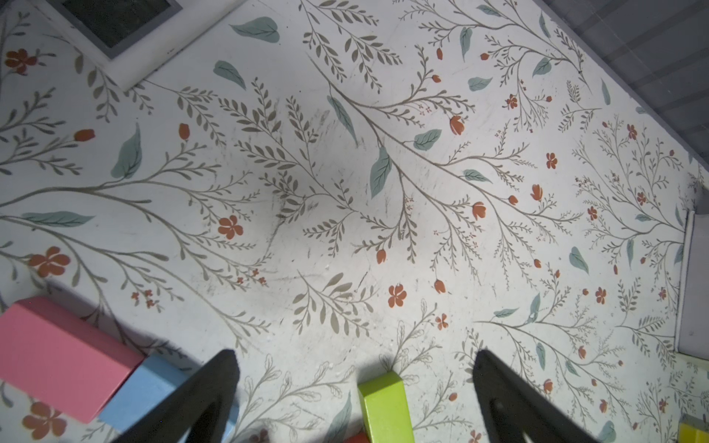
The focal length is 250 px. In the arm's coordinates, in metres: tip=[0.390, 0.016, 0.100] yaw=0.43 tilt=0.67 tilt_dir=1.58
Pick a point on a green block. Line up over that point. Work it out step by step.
Green block: pixel (383, 407)
Going straight down, the gripper lands at: (317, 314)
Offset right in the image ≈ 0.043 m
Offset up in the image ≈ -0.056 m
Image right, in the arm's axes = (cos(yaw), sin(yaw)) = (cos(0.43), sin(0.43)) = (0.909, 0.417)
Image up, in the arm's axes = (-sin(yaw), cos(yaw)) = (-0.417, 0.909)
Move = offset right × image right + offset up × image up = 0.043 × (0.909, 0.417) + (-0.056) × (-0.417, 0.909) = (0.062, -0.033) m
Goal = tip + move = (0.390, 0.016) + (0.062, -0.033) = (0.452, -0.017) m
Distance to move = √(0.062² + (-0.033)²) = 0.070 m
Already lined up (within 0.02 m)? 0.070 ≥ 0.02, so no
